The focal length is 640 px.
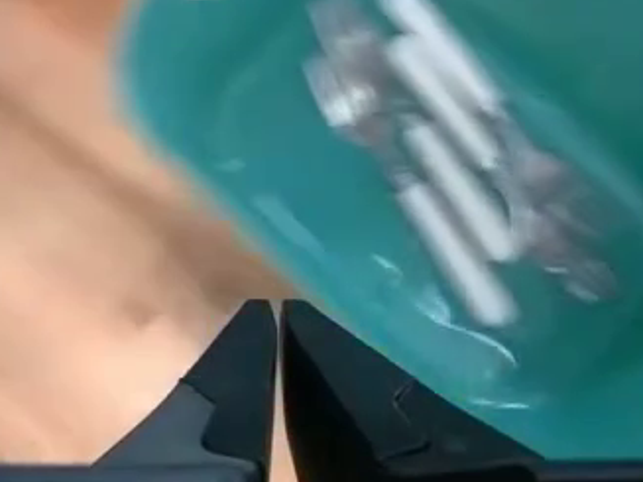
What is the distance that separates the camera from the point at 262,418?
6.8 centimetres

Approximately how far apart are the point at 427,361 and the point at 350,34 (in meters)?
0.180

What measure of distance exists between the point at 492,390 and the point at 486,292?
0.051 metres

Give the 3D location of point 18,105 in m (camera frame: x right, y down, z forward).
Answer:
(-0.178, -0.080, 0.354)

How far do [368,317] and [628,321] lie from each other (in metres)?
0.131

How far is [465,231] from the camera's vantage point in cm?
35.1

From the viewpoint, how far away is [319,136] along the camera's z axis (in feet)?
1.175

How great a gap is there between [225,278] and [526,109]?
18.6 centimetres

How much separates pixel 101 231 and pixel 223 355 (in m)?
0.292

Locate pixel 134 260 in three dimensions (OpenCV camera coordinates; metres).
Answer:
(-0.105, 0.011, 0.351)

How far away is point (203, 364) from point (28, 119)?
0.328 meters

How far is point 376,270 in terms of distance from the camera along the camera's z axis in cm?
35.2

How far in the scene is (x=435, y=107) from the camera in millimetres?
354

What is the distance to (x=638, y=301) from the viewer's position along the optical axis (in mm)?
353

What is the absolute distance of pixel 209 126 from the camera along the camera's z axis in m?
0.348

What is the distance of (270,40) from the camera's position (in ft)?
1.151

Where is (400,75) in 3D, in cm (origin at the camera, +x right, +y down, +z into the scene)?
(4.1, -9.0, 35.6)

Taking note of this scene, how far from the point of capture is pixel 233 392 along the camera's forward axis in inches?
2.83
